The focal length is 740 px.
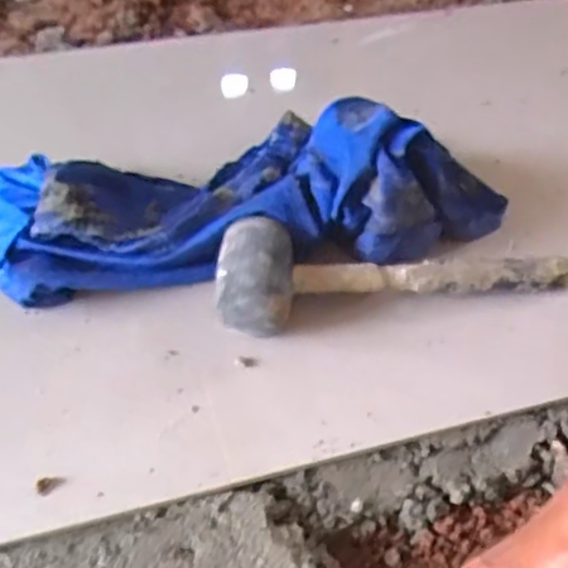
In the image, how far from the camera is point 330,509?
51.1cm

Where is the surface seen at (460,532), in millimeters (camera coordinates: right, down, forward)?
(124, 175, 517)

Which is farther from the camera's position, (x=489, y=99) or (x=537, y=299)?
(x=489, y=99)

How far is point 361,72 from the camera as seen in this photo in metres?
0.849

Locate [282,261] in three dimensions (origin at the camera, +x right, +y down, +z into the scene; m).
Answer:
(-0.001, -0.017, 0.580)

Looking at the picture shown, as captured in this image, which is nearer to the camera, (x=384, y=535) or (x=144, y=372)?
(x=384, y=535)

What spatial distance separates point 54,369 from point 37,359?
1.8cm

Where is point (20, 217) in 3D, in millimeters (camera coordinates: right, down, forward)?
(-217, -55, 617)

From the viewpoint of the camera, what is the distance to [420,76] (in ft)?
2.742

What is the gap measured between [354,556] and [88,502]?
0.601ft

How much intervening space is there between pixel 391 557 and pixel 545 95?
1.876 feet

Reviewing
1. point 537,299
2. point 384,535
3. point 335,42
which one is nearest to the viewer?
point 384,535

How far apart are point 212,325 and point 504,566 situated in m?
0.321

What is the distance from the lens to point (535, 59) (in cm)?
89.1

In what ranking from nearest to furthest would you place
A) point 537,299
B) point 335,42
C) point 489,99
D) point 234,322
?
point 234,322 → point 537,299 → point 489,99 → point 335,42

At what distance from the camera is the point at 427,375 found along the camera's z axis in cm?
57.7

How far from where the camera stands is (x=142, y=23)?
996 millimetres

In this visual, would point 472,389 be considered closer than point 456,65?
Yes

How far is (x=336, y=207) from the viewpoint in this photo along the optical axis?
61.9 cm

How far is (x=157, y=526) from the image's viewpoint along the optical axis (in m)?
0.488

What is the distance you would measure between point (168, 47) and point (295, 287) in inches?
17.24

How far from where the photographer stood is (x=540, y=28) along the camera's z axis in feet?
3.112

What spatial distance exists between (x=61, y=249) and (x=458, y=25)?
618mm
